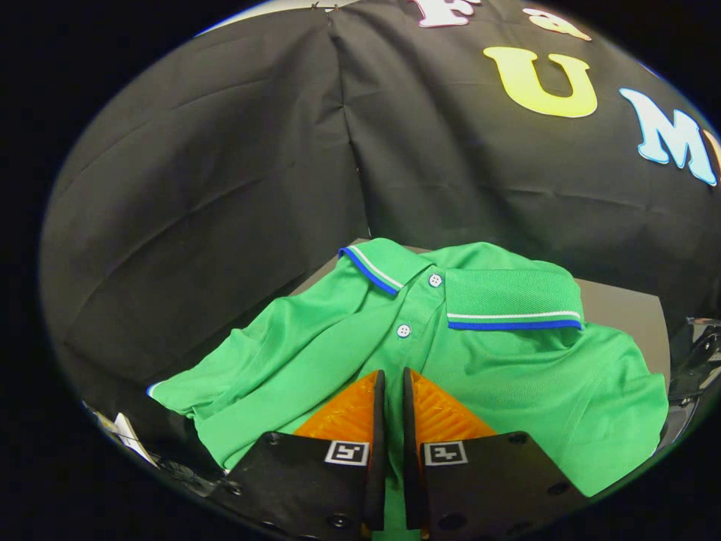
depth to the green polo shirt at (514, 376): 4.3 inches
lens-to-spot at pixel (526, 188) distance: 21.6 inches
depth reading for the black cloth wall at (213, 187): 19.8 inches
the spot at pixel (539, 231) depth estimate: 23.2 inches
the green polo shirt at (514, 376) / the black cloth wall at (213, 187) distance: 26.9 inches
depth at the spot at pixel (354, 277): 8.6 inches
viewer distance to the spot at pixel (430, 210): 30.5 inches
